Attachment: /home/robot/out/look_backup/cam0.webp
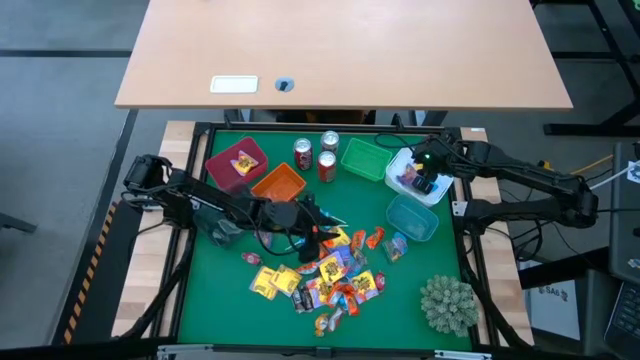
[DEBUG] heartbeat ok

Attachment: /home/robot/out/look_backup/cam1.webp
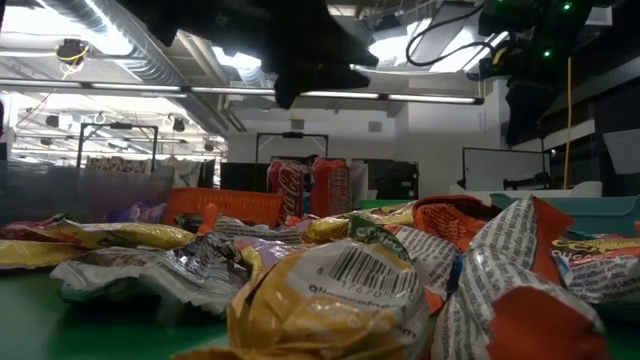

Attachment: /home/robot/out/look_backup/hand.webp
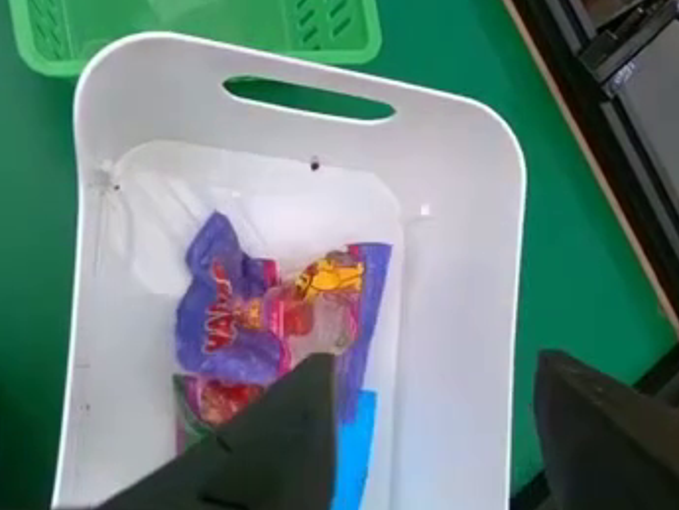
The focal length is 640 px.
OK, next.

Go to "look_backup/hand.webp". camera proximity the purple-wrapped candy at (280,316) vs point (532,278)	The purple-wrapped candy at (280,316)
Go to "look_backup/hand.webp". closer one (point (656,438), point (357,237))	Point (656,438)
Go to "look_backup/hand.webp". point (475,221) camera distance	22.8 cm
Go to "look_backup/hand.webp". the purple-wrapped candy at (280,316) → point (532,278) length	13.5 cm
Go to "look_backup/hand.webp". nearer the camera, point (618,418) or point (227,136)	Point (618,418)
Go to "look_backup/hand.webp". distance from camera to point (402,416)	26.2 cm
